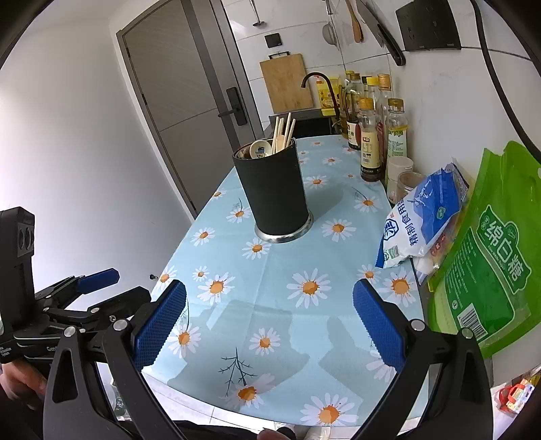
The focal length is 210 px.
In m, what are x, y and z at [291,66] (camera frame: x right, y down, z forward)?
(0.134, -0.927, 0.954)

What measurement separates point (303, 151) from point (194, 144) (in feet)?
3.64

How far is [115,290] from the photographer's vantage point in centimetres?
112.1

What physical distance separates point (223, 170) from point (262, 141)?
1312 millimetres

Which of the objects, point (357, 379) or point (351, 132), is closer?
point (357, 379)

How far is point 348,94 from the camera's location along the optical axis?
0.52 m

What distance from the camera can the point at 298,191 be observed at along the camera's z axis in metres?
0.34

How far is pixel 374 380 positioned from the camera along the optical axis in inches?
6.40

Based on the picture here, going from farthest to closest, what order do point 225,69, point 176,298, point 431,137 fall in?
point 225,69 > point 431,137 > point 176,298

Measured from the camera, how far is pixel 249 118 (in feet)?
4.15

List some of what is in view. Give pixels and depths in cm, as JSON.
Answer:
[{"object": "tall black utensil holder", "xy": [274, 193], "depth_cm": 32.7}, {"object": "pale spoon", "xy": [259, 149], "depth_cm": 37.4}]

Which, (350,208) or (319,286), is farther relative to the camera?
(350,208)

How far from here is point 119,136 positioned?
3.816 feet

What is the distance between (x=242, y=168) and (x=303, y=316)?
9.26 inches

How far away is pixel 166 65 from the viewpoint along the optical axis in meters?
1.04

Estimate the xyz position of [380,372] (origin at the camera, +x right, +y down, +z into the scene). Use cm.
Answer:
(12.9, 17.0, 16.7)

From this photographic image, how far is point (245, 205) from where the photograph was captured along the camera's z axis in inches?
20.14

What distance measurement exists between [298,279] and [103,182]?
4.780 feet
